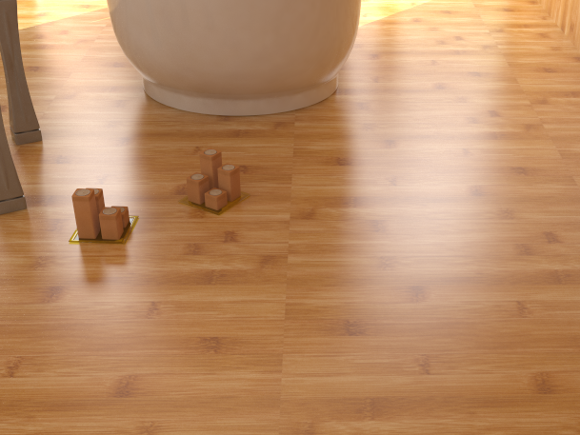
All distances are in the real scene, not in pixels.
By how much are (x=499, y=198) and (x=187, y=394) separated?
3.68 ft

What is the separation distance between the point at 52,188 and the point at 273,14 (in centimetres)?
82

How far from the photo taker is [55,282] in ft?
6.60

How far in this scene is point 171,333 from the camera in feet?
6.01

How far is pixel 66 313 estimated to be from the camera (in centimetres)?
190

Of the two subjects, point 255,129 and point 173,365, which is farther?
point 255,129

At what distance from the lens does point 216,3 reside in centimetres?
253

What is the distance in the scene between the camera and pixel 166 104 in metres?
2.95

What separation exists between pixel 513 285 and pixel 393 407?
529 mm

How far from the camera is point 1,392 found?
5.51 feet

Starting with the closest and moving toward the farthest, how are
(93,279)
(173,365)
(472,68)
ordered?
(173,365) → (93,279) → (472,68)

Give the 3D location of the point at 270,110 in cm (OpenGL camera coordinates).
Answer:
(-6, 36, -287)

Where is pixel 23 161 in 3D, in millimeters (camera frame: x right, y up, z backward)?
(-784, 165, -2575)

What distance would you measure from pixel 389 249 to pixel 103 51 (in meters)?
1.81

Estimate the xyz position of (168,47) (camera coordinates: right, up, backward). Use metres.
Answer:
(-0.37, 0.52, -2.66)

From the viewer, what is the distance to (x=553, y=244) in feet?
6.98

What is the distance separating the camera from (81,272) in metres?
2.04

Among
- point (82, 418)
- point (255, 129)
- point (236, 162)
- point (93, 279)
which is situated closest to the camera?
point (82, 418)

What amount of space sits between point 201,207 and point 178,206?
7cm

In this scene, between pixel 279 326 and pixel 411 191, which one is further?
pixel 411 191

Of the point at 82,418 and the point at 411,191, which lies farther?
the point at 411,191

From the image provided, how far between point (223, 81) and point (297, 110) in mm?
313

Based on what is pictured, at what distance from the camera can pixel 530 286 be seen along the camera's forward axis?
1.97 m
